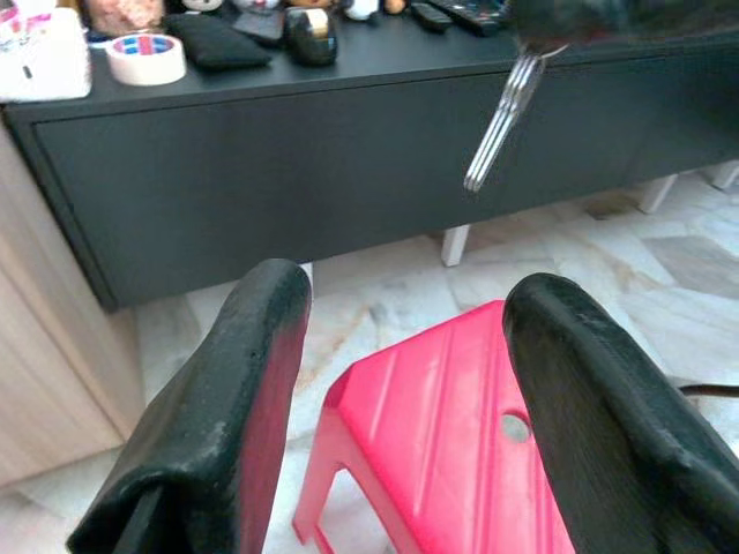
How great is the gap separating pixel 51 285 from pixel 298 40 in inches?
17.76

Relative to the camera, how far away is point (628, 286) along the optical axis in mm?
1213

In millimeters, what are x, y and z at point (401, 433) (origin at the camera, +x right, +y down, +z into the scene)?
(25, 134, 410)

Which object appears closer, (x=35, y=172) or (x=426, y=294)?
(x=35, y=172)

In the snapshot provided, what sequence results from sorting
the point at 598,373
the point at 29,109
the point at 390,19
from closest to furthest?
the point at 598,373, the point at 29,109, the point at 390,19

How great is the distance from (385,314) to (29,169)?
2.361ft

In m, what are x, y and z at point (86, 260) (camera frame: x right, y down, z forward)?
(-0.409, -0.028, 0.664)

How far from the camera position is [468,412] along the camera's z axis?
42.9 centimetres

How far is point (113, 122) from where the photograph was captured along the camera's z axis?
55.8 cm

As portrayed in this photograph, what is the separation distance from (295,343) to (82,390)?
25.43 inches

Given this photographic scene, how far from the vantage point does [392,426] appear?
0.41m

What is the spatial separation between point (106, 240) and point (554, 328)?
0.71 meters

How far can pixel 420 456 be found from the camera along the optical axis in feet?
1.30

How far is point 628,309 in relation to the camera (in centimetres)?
115.4

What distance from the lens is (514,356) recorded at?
101mm

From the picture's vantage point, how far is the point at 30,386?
0.56 metres

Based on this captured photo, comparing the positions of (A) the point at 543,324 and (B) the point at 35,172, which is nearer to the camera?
(A) the point at 543,324
